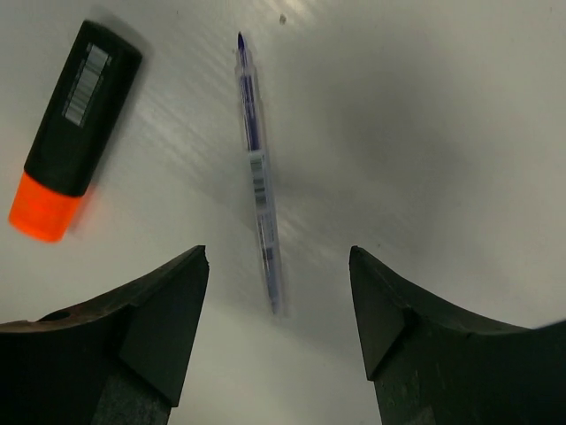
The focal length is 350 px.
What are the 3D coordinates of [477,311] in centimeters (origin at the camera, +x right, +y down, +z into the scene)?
(10.1, 5.5, 18.6)

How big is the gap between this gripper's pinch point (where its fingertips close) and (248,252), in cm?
3.5

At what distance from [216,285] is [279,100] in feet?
0.344

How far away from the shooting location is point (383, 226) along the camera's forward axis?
0.167m

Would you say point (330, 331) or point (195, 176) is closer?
point (195, 176)

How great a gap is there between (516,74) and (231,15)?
11.4cm

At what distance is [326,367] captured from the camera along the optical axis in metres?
0.213

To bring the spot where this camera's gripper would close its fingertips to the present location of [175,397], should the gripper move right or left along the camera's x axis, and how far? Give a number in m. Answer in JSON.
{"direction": "left", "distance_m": 0.031}

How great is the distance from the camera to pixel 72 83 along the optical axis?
136 millimetres

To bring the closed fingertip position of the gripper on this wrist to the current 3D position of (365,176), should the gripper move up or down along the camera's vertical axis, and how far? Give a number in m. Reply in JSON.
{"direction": "up", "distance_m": 0.034}

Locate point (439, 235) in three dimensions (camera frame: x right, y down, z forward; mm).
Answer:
(72, 13, 168)

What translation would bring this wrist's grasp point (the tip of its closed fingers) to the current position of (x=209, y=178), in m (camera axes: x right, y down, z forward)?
(-0.032, -0.034, 0.014)

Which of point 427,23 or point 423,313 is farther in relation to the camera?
point 427,23

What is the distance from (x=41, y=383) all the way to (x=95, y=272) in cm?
15.4

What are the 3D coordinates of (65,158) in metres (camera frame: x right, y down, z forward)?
(-0.097, -0.022, 0.148)

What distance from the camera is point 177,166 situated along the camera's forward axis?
0.530 ft

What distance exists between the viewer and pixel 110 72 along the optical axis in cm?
13.4

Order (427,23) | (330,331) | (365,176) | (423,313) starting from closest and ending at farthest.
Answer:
(423,313) → (427,23) → (365,176) → (330,331)

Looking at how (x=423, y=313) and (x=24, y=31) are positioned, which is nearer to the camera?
(x=423, y=313)

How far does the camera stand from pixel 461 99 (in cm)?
14.0

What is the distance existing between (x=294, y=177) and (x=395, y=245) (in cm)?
6.1

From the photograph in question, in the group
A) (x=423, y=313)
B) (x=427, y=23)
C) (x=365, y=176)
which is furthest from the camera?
(x=365, y=176)

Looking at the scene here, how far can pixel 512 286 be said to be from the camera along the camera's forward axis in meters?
0.177

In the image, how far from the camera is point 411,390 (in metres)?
0.072

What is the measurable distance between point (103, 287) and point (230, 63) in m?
0.145

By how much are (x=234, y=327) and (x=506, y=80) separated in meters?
0.182

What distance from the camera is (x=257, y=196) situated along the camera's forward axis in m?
0.164
